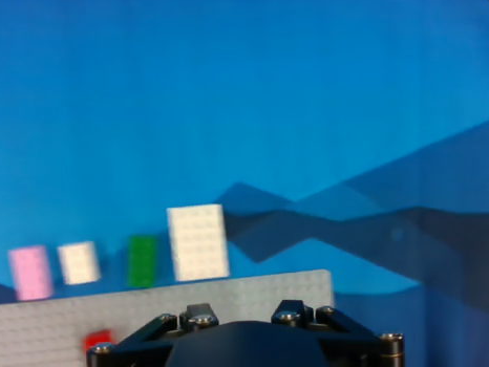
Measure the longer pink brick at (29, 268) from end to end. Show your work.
Physical size ≈ 3.2 cm
Edges: (26, 248), (35, 299)
Apparent size = sqrt((35 - 26)^2 + (299 - 248)^2) = 52 px
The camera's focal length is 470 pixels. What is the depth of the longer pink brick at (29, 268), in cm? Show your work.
Depth = focal length * physical size / apparent size = 470 * 3.2 / 52 = 28.9 cm
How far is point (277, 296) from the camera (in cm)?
31.2
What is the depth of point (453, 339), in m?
0.322
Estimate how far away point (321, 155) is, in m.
0.305
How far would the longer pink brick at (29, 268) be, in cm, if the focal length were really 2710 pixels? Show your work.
Depth = focal length * physical size / apparent size = 2710 * 3.2 / 52 = 166.8 cm
